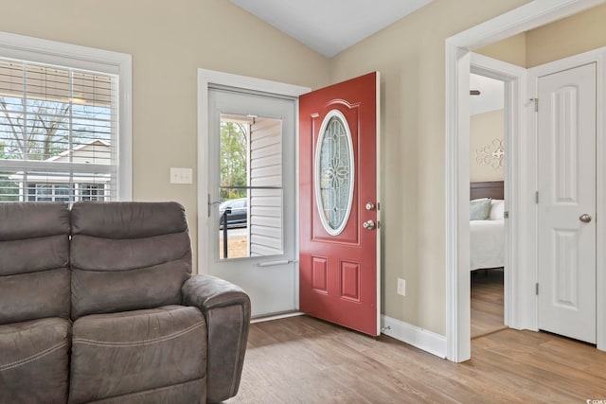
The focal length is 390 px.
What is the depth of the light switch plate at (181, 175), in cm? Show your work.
Endpoints: (169, 175), (192, 175)
Real size ≈ 17.6 cm
Apparent size = 192 - 169 = 23 px
Depth = focal length * real size / apparent size = 390 * 17.6 / 23 = 298.4 cm
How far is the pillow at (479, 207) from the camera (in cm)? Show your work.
Endpoints: (481, 198), (481, 220)
Real size ≈ 31.3 cm
Apparent size = 220 - 198 = 22 px
Depth = focal length * real size / apparent size = 390 * 31.3 / 22 = 554.9 cm
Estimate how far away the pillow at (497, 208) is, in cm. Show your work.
Endpoints: (496, 199), (496, 220)
Real size ≈ 29.0 cm
Apparent size = 220 - 199 = 21 px
Depth = focal length * real size / apparent size = 390 * 29.0 / 21 = 538.6 cm
